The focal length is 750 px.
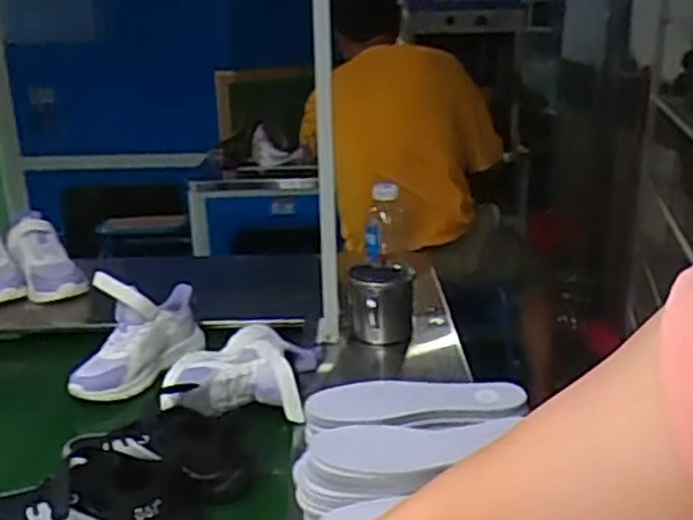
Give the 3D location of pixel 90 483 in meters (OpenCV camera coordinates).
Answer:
(-0.252, 0.220, 0.743)

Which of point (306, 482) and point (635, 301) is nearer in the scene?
point (306, 482)

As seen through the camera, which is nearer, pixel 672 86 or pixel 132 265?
pixel 132 265

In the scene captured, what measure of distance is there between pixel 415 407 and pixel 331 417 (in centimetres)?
9.2

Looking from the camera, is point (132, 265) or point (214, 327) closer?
point (214, 327)

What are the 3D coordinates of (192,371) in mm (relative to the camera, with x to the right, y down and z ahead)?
(-199, 144, 973)

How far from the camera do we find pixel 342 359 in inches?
44.42

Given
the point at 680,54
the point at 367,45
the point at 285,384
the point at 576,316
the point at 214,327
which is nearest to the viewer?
the point at 285,384

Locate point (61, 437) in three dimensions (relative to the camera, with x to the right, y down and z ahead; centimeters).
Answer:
(-39.6, 24.6, 104.9)

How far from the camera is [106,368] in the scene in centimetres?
108.4

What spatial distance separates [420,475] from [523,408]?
0.533ft

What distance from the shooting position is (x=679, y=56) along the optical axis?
2167mm

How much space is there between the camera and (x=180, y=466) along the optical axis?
32.14 inches

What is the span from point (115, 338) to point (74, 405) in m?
0.128

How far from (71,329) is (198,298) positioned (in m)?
0.222

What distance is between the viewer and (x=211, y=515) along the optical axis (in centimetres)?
82.3

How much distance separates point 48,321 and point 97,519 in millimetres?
682

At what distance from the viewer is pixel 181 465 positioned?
818 millimetres

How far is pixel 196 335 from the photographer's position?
49.39 inches

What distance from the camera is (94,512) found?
0.739 metres

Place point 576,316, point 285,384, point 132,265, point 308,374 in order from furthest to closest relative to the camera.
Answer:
point 576,316, point 132,265, point 308,374, point 285,384

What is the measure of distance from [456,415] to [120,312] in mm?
568

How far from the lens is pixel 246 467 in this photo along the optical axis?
87.4cm
